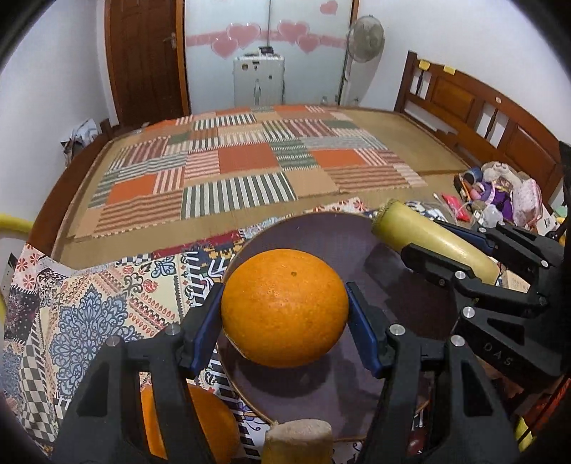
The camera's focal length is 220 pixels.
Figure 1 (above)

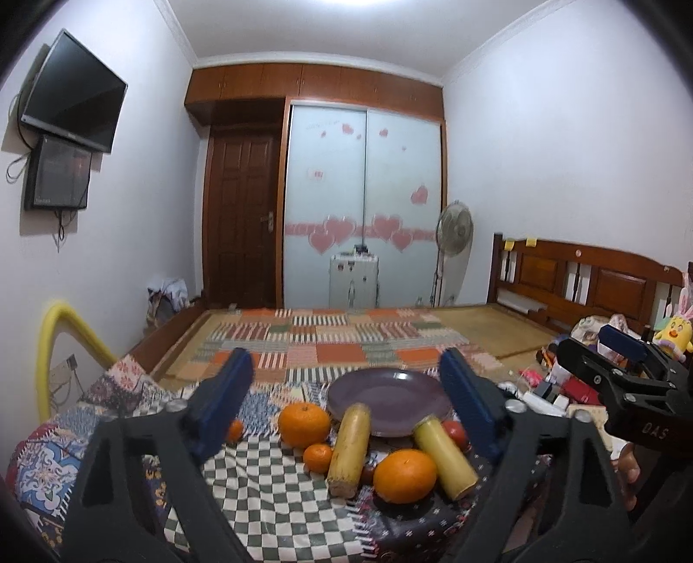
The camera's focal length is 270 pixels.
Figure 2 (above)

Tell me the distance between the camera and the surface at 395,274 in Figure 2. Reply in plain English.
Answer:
Its depth is about 241.9 cm.
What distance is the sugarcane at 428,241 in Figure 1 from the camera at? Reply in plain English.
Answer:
12.7 cm.
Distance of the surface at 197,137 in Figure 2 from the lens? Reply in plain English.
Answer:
Roughly 225.8 cm from the viewpoint.
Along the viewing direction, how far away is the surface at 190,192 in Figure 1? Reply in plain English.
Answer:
Approximately 54.7 cm.
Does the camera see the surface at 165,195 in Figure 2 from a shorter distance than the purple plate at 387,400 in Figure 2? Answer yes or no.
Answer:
No.
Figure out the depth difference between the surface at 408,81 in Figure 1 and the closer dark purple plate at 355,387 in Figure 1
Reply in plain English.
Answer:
It's 97.7 cm deeper.
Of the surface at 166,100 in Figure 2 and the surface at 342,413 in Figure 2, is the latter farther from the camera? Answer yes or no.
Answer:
No.
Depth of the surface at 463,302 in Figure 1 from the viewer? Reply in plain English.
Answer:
It's about 8.1 cm away.
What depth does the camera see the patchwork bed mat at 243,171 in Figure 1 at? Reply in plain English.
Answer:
It's 61.6 cm away.
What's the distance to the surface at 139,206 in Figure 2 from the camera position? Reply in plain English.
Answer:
Somewhere near 138.0 cm.
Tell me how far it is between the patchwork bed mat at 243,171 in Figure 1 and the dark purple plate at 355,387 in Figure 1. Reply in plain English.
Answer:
approx 59.7 cm
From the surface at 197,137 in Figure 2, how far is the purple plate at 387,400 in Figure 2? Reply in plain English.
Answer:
Around 306.8 cm, point to point.
